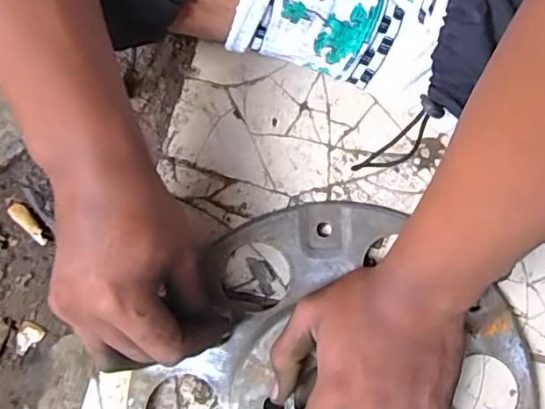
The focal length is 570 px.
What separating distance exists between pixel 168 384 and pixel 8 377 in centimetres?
10.8

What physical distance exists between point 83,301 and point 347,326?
0.489 ft

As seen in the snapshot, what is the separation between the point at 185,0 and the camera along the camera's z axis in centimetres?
35.1

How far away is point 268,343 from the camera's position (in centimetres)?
38.2

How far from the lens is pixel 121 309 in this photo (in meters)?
0.312

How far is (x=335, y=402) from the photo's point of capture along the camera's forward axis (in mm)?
329

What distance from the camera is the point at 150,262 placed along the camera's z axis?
32.3 cm

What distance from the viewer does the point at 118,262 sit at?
315 millimetres

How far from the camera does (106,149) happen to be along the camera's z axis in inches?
12.67

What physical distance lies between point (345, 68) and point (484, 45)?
0.108m

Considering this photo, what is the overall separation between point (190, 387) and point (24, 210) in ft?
0.573

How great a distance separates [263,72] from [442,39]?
0.574 feet

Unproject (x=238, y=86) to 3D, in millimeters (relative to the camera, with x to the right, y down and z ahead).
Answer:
(-24, -91, 447)

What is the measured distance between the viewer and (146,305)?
1.044 ft

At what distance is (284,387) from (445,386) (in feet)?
0.325

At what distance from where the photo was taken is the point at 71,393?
1.312ft

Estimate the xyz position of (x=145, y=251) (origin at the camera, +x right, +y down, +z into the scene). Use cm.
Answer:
(-6.7, 2.6, 32.1)

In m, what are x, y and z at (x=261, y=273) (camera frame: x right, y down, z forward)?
(-0.006, 0.049, 0.411)
